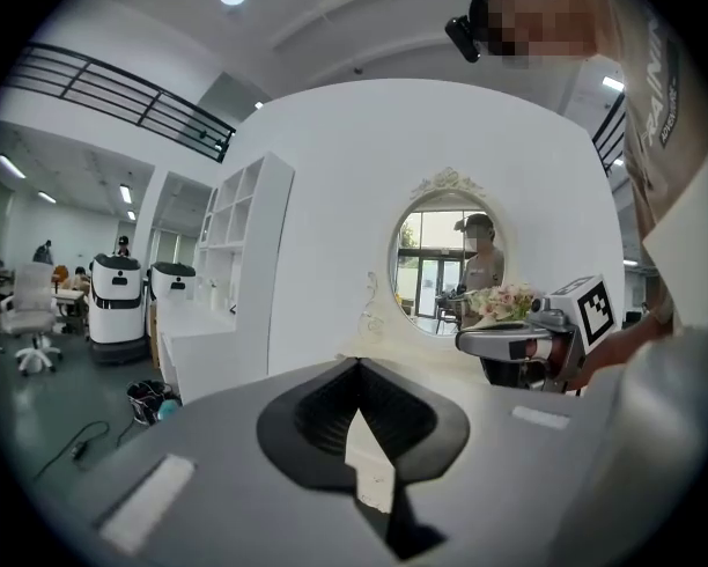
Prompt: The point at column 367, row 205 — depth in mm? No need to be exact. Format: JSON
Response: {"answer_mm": 793}

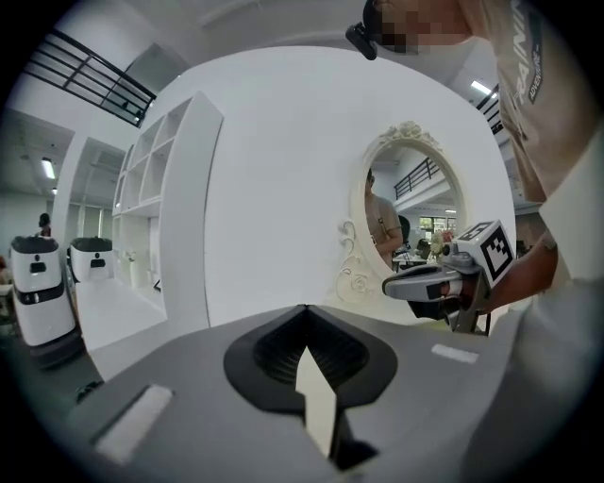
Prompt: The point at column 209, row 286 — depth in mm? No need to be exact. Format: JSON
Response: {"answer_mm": 654}

